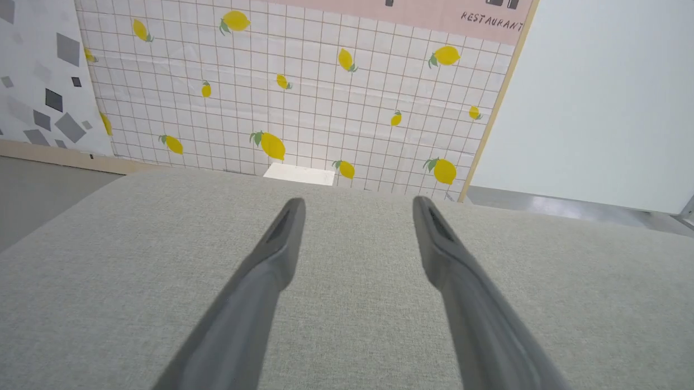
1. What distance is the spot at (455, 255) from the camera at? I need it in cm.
I'd estimate 7.8 cm.
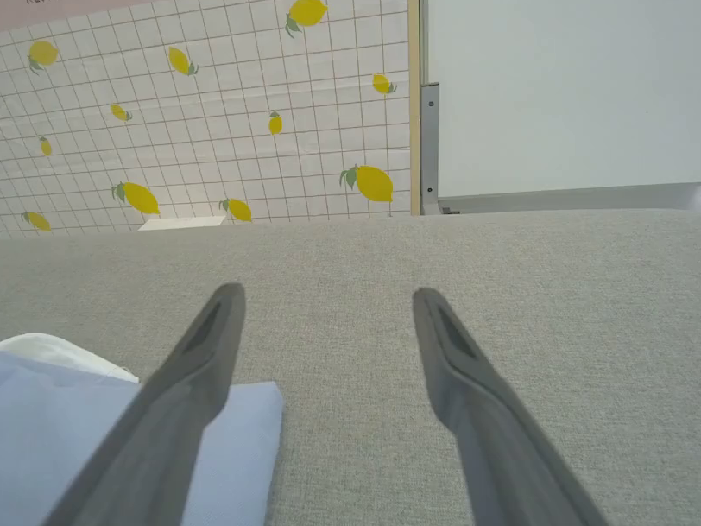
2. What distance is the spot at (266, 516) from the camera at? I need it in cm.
I'd estimate 20.4 cm.
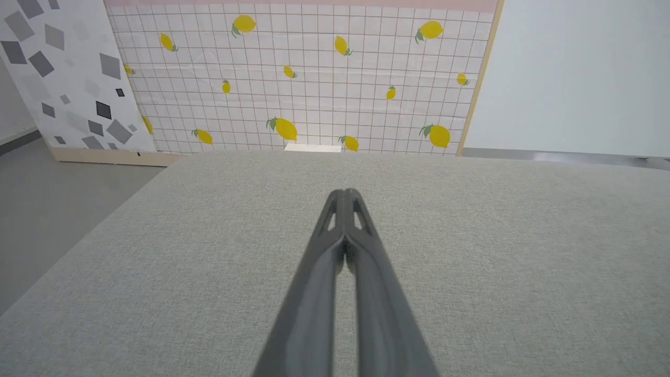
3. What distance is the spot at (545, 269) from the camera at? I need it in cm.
I'd estimate 25.7 cm.
